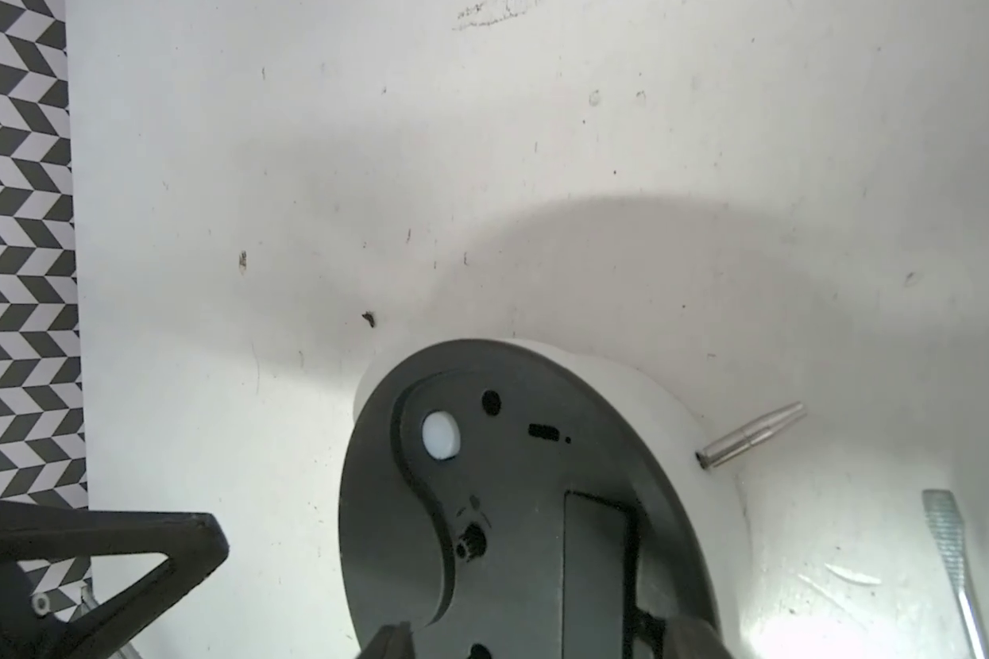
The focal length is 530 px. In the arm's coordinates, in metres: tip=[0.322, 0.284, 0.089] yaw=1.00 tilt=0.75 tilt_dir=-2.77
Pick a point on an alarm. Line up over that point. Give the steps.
Alarm: pixel (529, 541)
Going straight down, the gripper lands at: (557, 577)
Gap right in the picture ~ -0.007 m
Gap up in the picture ~ 0.006 m
Picture right, in the arm's axes = (cos(yaw), sin(yaw)) = (cos(1.00), sin(1.00)) = (0.540, 0.841)
Picture up, in the arm's axes = (-sin(yaw), cos(yaw)) = (-0.841, 0.540)
Move = gap right * picture right + gap up * picture up = -0.007 * (0.540, 0.841) + 0.006 * (-0.841, 0.540) = (-0.009, -0.003) m
Goal = tip + move = (0.322, 0.284) + (-0.009, -0.003) = (0.313, 0.281) m
Distance to move = sqrt((-0.009)**2 + (-0.003)**2) = 0.009 m
Lined up before the move (within 0.02 m)? 0.009 < 0.02, so yes
